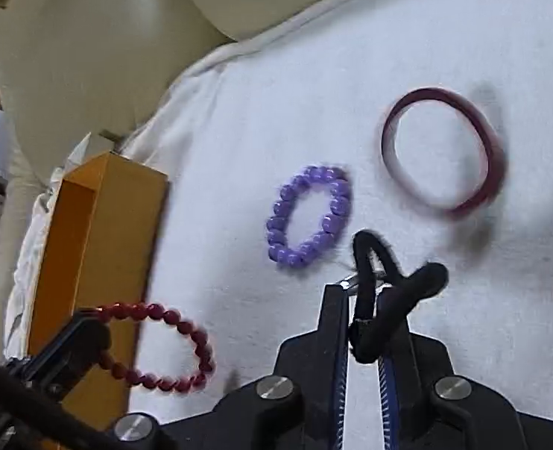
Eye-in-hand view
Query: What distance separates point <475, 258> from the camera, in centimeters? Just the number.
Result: 15.7
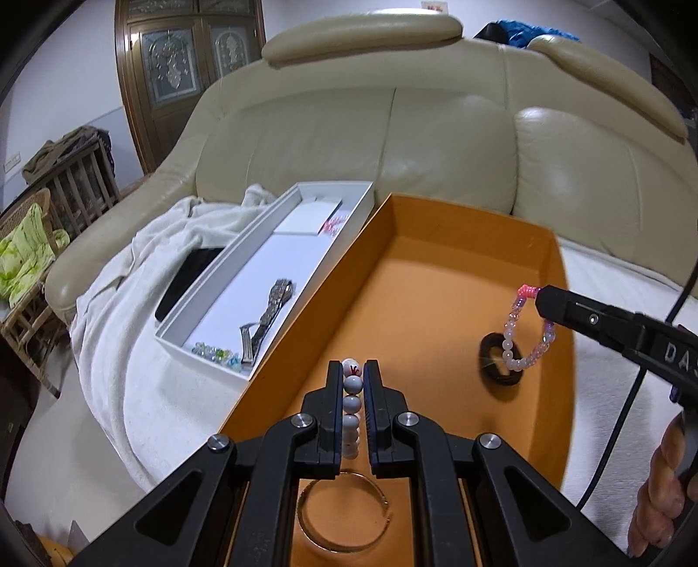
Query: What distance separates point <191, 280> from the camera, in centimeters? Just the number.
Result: 30.3
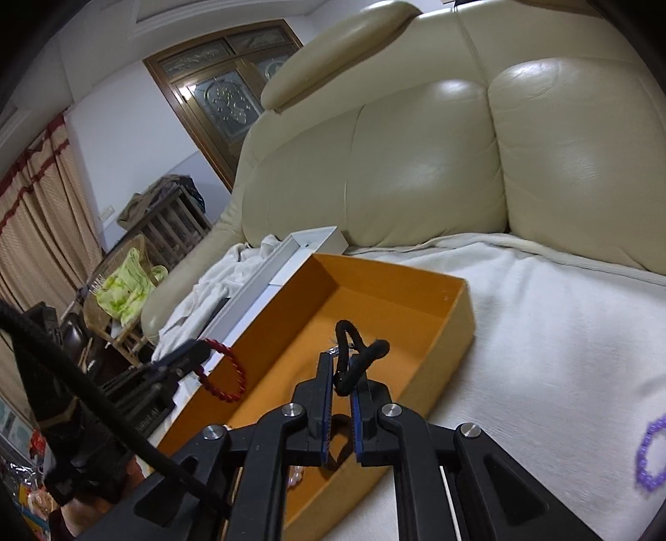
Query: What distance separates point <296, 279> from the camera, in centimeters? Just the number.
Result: 30.0
